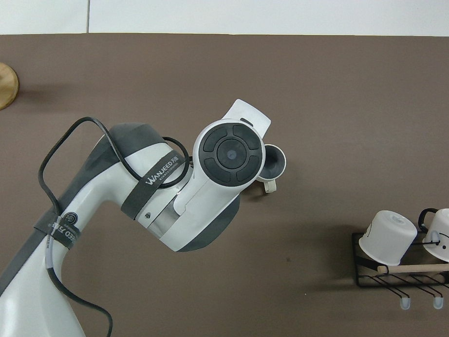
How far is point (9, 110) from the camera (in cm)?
88.0
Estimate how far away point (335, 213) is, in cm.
84.6
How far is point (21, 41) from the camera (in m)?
0.90
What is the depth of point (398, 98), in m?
0.88
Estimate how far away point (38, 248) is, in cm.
33.2
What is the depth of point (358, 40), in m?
0.89
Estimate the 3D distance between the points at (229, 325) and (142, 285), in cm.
23.6
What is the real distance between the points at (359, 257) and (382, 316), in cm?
15.3
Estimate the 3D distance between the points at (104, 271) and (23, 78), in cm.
55.1
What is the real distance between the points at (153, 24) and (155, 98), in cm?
21.0
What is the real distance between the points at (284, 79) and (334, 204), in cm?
35.2
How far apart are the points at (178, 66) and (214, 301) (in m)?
0.61
